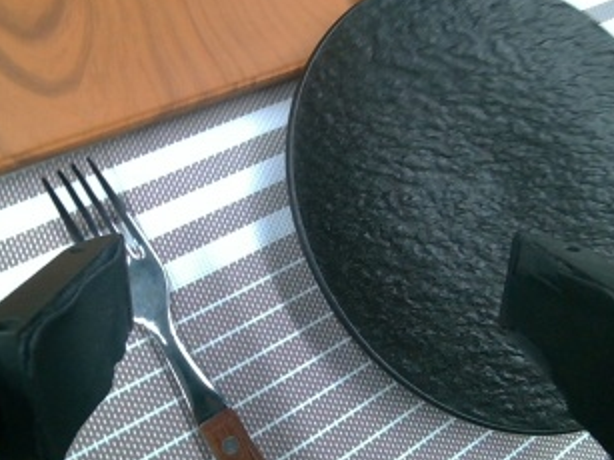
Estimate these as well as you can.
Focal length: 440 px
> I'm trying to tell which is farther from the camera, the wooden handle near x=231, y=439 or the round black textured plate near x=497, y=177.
the round black textured plate
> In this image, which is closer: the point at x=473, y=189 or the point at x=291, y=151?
the point at x=291, y=151
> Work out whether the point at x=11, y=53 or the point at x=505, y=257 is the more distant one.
the point at x=505, y=257
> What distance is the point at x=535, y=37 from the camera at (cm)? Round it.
approximately 22 cm
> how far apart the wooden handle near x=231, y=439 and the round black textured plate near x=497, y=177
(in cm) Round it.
approximately 16 cm
